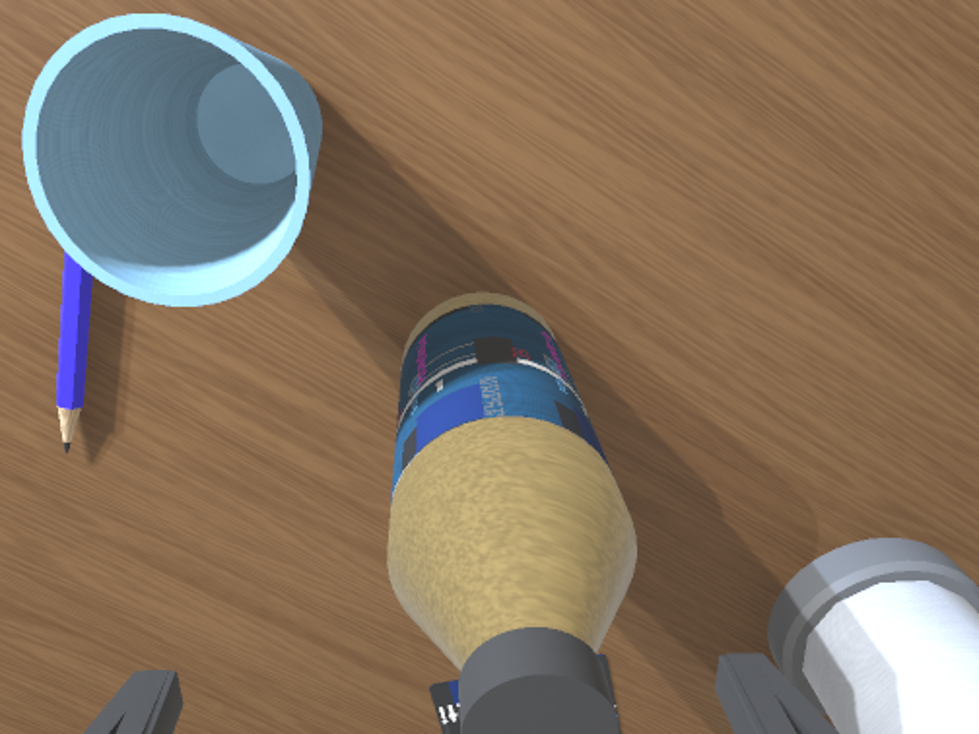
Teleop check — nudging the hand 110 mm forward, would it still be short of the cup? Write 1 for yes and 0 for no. 1
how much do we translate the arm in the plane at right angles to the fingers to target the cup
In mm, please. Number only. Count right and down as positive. (-84, -45)
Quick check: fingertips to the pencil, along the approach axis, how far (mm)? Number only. 207
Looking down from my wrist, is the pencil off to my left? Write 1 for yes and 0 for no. 1
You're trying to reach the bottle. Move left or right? right
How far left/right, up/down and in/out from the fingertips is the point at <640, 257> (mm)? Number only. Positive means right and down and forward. (+78, -5, +216)
